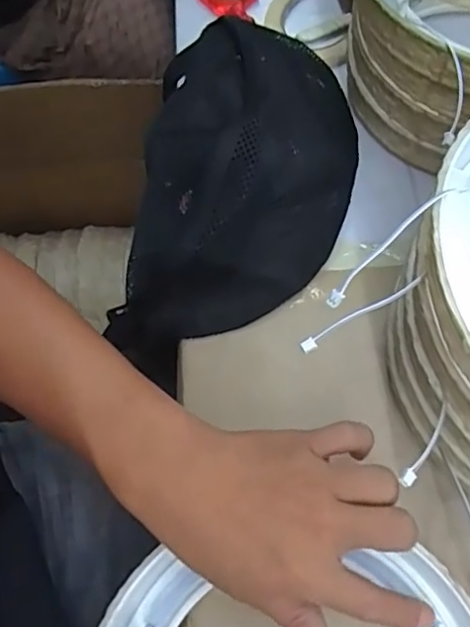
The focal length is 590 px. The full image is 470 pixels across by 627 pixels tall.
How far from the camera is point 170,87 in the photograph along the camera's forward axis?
491 millimetres

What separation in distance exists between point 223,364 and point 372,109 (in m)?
0.222

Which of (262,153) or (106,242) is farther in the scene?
(106,242)

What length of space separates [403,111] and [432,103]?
2.6 centimetres

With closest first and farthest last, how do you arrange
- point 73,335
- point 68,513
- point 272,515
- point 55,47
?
1. point 272,515
2. point 73,335
3. point 68,513
4. point 55,47

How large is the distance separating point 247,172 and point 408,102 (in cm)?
12.3

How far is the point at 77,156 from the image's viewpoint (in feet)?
2.620

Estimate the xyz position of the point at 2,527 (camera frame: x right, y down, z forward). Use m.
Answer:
(-0.150, 0.137, 0.409)

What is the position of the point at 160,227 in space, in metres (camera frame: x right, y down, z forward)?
(-0.052, -0.061, 0.416)

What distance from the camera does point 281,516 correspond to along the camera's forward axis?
0.307m

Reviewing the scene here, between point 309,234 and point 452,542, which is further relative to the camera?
point 309,234

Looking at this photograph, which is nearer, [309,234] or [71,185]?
[309,234]

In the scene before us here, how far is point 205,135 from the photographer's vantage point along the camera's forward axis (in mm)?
419

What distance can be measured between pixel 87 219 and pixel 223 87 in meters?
0.550

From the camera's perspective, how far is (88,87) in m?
0.679

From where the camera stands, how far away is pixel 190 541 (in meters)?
0.310

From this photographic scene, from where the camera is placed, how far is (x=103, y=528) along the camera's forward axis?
50.9 cm

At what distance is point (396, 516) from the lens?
1.008ft

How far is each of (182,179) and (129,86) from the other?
1.030 feet

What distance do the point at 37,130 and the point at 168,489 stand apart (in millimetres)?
584

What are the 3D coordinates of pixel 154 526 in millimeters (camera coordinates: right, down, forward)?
(-39, 104, 310)

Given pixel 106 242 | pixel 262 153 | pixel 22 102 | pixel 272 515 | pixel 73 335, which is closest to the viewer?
pixel 272 515

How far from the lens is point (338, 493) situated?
31.2cm
